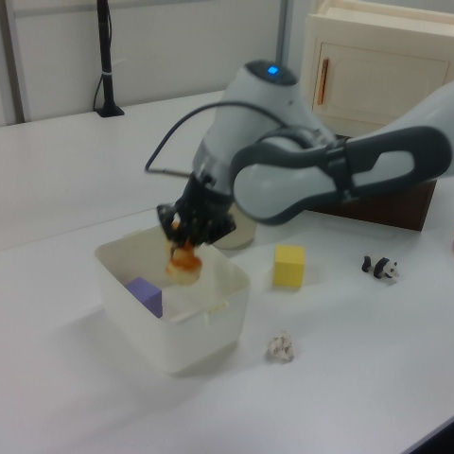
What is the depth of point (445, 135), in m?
0.593
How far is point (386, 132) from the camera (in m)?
0.611
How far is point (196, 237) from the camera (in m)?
0.913
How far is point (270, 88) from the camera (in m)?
0.704
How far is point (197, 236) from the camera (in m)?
0.912
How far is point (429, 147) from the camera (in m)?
0.592
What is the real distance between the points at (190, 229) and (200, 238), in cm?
3.5
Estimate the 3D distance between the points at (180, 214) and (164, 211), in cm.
2.4
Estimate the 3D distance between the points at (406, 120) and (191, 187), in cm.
34.5
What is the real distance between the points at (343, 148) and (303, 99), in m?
0.143
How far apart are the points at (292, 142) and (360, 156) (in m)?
0.105
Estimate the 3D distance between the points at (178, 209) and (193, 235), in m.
0.079
